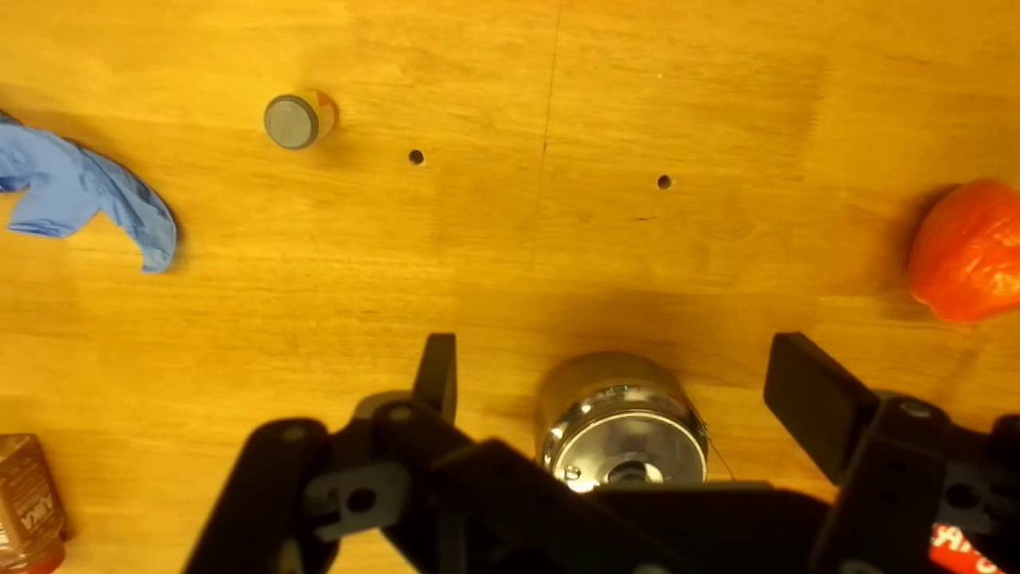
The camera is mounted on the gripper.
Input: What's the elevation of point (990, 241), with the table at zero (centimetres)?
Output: Its height is 5.7 cm.
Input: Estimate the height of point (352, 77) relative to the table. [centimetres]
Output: Its height is 0.0 cm.
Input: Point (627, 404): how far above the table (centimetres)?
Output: Its height is 7.0 cm.
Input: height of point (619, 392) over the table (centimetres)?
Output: It's 5.9 cm up.
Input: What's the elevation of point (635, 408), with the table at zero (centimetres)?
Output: Its height is 7.3 cm.
